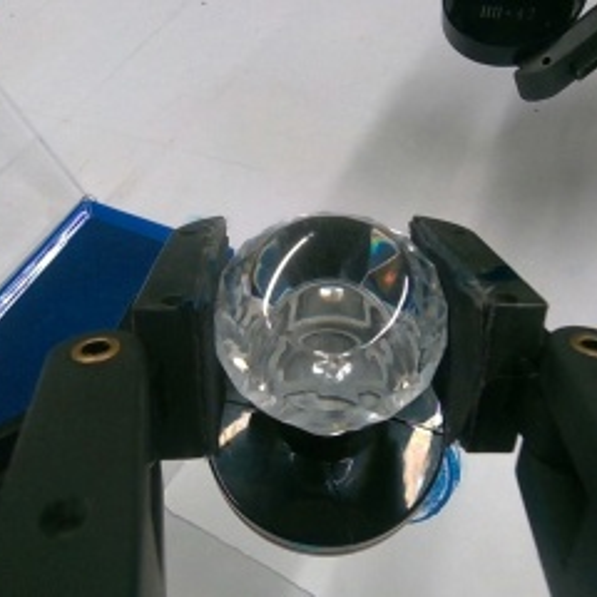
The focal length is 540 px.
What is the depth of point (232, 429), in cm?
10.8
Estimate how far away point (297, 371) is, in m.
0.085
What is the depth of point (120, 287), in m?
0.233
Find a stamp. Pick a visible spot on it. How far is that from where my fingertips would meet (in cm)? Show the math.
Where the fingertips would meet: pixel (315, 275), depth ≈ 10.8 cm
Stamp: pixel (329, 324), depth ≈ 8.8 cm
Forward = object depth - fingertip depth = 8.8 - 10.8 = -2.0 cm
Right of the fingertips ≈ 0.1 cm
Down from the fingertips ≈ 0.9 cm
Straight-line distance = sqrt(forward^2 + right^2 + down^2) = sqrt((-2.0)^2 + 0.1^2 + 0.9^2) = 2.2 cm
